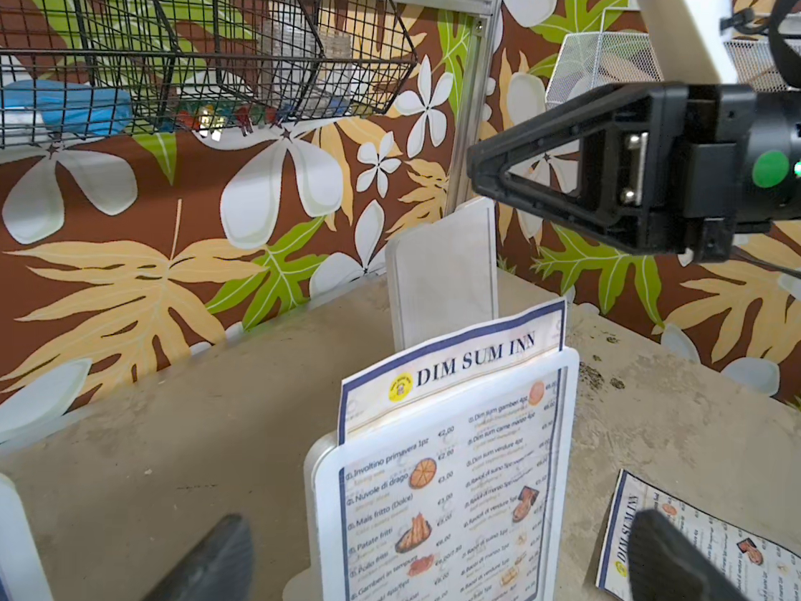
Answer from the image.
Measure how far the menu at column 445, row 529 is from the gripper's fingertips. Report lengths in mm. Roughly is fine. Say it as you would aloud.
One hundred seventy-six millimetres.
